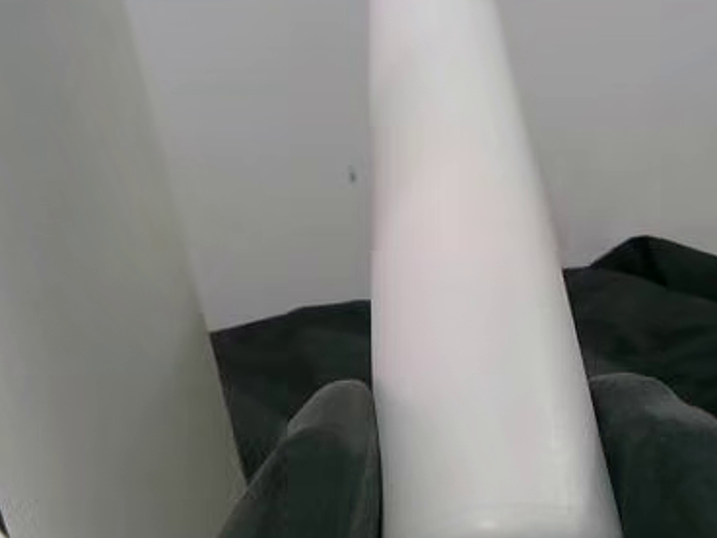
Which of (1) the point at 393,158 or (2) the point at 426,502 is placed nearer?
(2) the point at 426,502

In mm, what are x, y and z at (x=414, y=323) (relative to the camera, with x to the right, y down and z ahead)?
(6, 6, 91)

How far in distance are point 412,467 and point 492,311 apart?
2.1 centimetres

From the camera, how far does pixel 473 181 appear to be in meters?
0.110

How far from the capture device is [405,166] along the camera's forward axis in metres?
0.118

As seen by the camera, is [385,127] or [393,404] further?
[385,127]

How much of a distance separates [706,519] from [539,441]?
0.059 ft

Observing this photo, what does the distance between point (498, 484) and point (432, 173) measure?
0.054 meters

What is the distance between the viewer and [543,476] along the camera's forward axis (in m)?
0.071

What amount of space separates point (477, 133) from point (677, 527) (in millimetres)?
72

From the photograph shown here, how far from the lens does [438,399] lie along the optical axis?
0.265 ft

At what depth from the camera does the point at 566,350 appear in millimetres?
86

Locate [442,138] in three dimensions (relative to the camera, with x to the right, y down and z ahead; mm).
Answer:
(12, -19, 119)

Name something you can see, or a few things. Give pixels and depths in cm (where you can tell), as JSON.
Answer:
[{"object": "attached leg", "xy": [45, 267]}, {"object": "loose white leg", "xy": [461, 267], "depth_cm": 9.5}]

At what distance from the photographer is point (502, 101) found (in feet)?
0.424

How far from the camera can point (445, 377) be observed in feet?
0.270

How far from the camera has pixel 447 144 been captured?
0.385 ft
